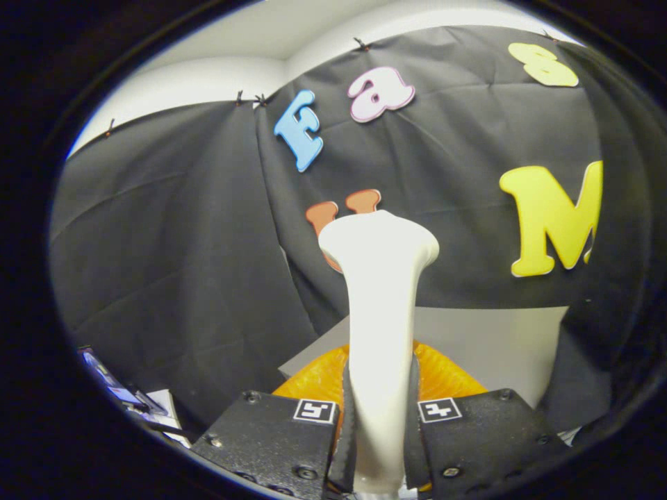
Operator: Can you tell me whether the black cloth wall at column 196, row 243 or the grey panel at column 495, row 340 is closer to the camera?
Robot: grey panel
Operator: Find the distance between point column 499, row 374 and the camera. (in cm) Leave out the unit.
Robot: 17.5
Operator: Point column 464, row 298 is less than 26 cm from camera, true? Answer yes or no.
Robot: no
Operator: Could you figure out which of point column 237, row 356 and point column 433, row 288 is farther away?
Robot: point column 237, row 356
